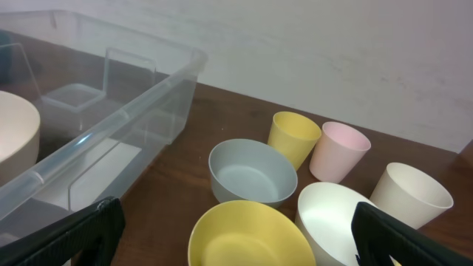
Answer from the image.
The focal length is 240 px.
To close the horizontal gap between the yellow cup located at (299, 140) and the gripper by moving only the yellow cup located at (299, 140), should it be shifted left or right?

left

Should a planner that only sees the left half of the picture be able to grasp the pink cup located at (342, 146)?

no

